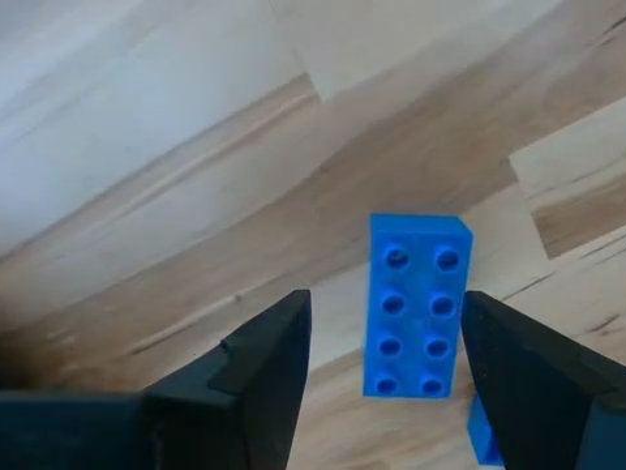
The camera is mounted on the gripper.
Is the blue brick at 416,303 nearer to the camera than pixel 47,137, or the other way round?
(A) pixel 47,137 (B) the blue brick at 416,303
B
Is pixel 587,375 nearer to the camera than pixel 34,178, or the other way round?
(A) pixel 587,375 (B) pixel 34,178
A
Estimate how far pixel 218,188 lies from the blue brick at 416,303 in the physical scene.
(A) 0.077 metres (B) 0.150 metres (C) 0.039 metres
A
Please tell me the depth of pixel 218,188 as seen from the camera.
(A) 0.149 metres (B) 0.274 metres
A
